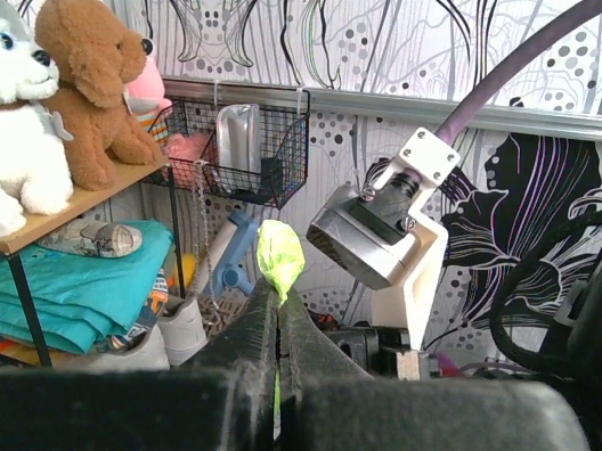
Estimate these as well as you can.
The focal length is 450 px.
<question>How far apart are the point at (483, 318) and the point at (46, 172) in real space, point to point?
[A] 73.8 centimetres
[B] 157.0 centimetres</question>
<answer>[A] 73.8 centimetres</answer>
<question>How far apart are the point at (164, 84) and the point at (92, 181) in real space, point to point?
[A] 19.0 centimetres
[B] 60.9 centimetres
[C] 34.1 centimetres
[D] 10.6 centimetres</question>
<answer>[C] 34.1 centimetres</answer>
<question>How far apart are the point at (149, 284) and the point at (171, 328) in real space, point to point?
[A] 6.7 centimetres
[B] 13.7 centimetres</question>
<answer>[B] 13.7 centimetres</answer>
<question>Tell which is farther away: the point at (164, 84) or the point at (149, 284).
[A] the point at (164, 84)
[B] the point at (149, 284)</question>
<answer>[A] the point at (164, 84)</answer>
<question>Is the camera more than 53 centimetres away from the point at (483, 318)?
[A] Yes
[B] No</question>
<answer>[A] Yes</answer>
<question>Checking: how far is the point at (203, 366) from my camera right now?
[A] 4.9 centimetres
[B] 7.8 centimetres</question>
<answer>[B] 7.8 centimetres</answer>
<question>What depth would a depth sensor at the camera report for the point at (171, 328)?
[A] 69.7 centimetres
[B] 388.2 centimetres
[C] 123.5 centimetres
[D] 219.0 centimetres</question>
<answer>[A] 69.7 centimetres</answer>
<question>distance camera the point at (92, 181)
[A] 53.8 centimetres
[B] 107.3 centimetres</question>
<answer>[A] 53.8 centimetres</answer>
